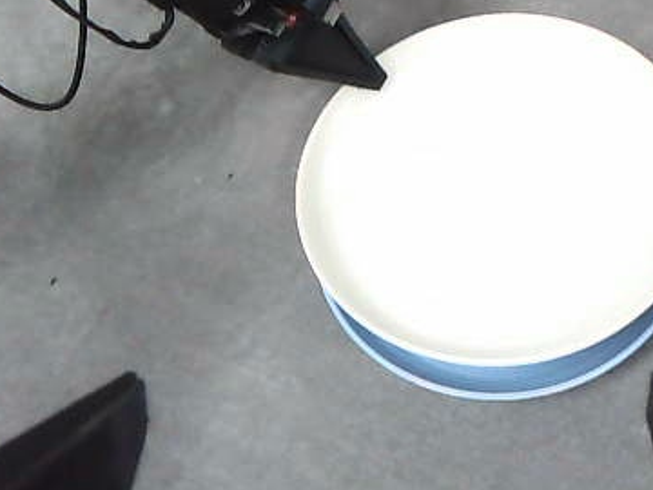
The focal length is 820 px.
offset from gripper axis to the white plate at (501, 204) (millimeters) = right by 54, down by 84
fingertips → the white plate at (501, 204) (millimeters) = 309
